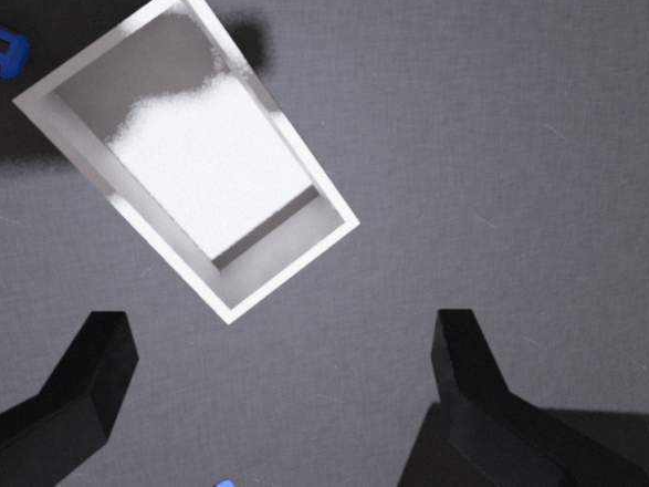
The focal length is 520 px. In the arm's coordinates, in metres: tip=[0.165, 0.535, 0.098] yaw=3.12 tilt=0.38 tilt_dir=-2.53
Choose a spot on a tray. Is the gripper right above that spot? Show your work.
Tray: pixel (191, 151)
Spot straight below the gripper: (208, 158)
Offset right in the image ~ -0.008 m
Offset up in the image ~ 0.005 m
Image right, in the arm's axes = (cos(yaw), sin(yaw)) = (cos(3.12), sin(3.12)) = (-1.000, 0.022)
Image up, in the arm's axes = (-sin(yaw), cos(yaw)) = (-0.022, -1.000)
Move = offset right * image right + offset up * image up = -0.008 * (-1.000, 0.022) + 0.005 * (-0.022, -1.000) = (0.008, -0.005) m
Goal = tip + move = (0.165, 0.535) + (0.008, -0.005) = (0.173, 0.530) m
Distance to move = sqrt(0.008**2 + (-0.005)**2) = 0.009 m
Lined up (within 0.02 m)? 0.009 < 0.02, so yes
